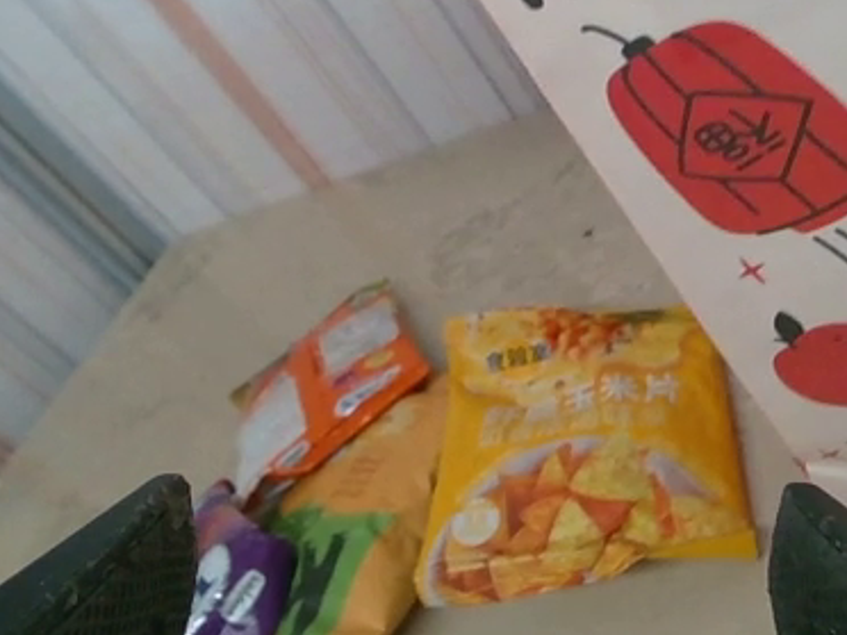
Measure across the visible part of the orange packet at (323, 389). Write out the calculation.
Real size: about 12.2 cm
Edge pixels: (239, 458), (404, 324)
Size in pixels = sqrt((404 - 239)^2 + (458 - 324)^2) = 213 px
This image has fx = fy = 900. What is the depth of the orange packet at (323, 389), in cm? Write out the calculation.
Depth = focal length * real size / size in pixels = 900 * 12.2 / 213 = 51.5 cm
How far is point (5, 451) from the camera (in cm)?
87.2
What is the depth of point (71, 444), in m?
0.758
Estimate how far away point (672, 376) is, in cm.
38.8
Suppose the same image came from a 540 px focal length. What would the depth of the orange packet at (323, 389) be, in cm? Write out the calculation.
Depth = focal length * real size / size in pixels = 540 * 12.2 / 213 = 30.9 cm
